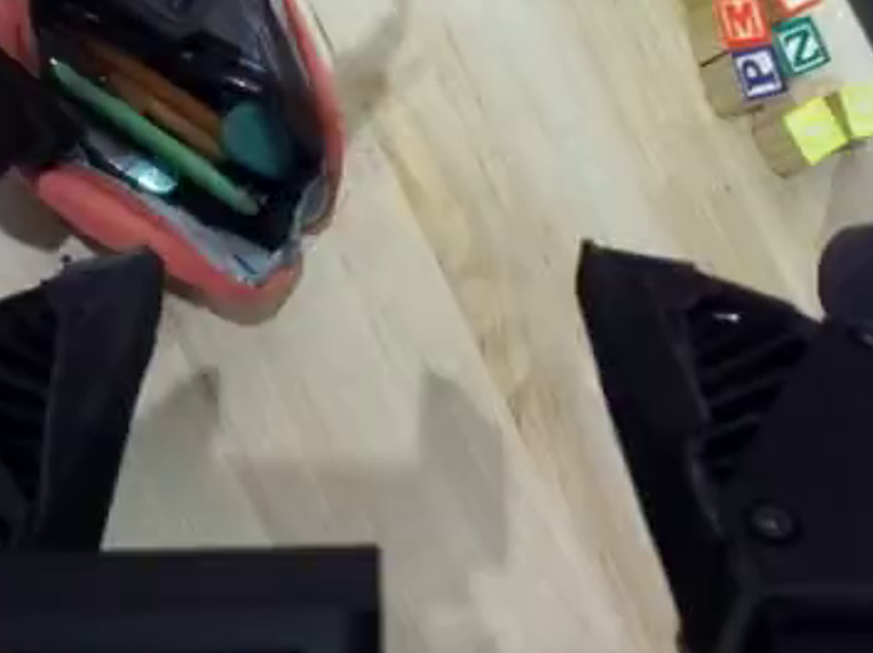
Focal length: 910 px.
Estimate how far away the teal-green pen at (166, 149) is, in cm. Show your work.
Physical span ≈ 11.2 cm
Opposite edges: (52, 69), (257, 212)
Apparent span = √((257 − 52)² + (212 − 69)²) = 250 px
Distance = focal length × physical span / apparent span = 910 × 11.2 / 250 = 40.8 cm
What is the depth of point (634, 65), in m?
0.519
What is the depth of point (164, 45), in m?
0.421
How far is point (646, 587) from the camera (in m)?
0.470
